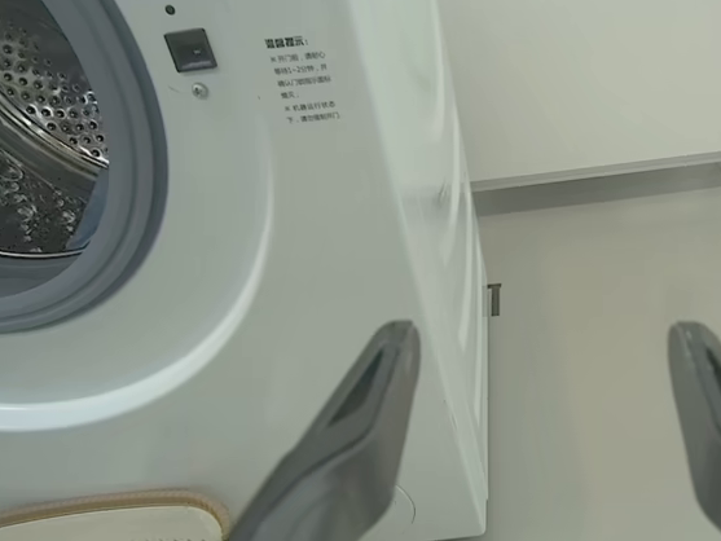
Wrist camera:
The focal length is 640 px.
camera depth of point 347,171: 381 mm
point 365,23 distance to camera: 351 mm
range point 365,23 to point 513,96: 729 mm
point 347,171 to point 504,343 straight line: 529 mm
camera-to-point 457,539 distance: 591 mm
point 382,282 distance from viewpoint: 416 mm
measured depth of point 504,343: 846 mm
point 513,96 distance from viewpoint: 1023 mm
